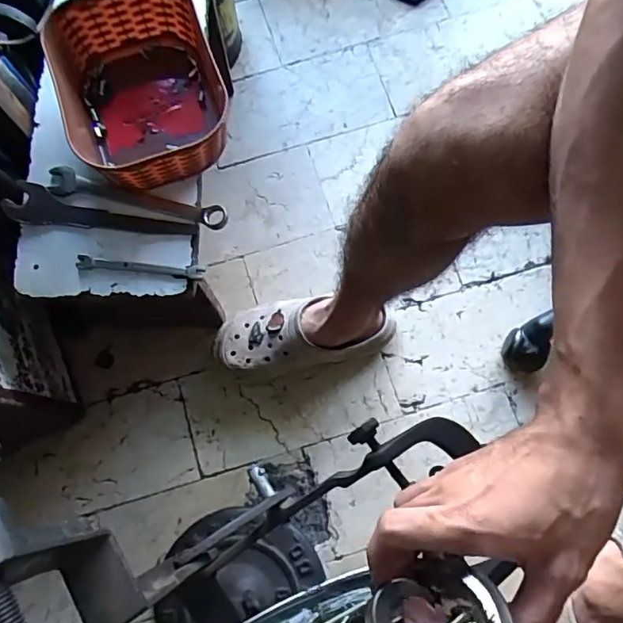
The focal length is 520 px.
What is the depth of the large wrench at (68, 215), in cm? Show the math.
Edge pixels: (19, 187), (197, 231)
Actual size parallel to the image plane ≈ 19.7 cm
Size in the image = √((197 − 19)² + (231 − 187)²) = 183 px
Distance from the camera = focal length × actual size / size in the image = 520 × 19.7 / 183 = 56.0 cm
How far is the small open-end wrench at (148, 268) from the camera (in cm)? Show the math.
Edge pixels: (76, 261), (204, 273)
Actual size parallel to the image plane ≈ 13.5 cm
Size in the image = √((204 − 76)² + (273 − 261)²) = 129 px
Distance from the camera = focal length × actual size / size in the image = 520 × 13.5 / 129 = 54.4 cm
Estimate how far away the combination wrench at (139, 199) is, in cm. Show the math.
Edge pixels: (50, 178), (227, 216)
Actual size parallel to the image plane ≈ 19.6 cm
Size in the image = √((227 − 50)² + (216 − 178)²) = 181 px
Distance from the camera = focal length × actual size / size in the image = 520 × 19.6 / 181 = 56.3 cm
